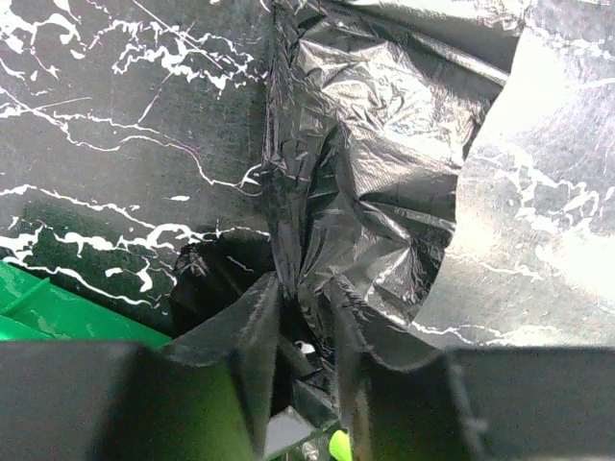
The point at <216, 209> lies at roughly 8.4 in from the camera.
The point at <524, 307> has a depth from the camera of 9.1 in.
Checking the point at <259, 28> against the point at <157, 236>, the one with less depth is the point at <259, 28>.
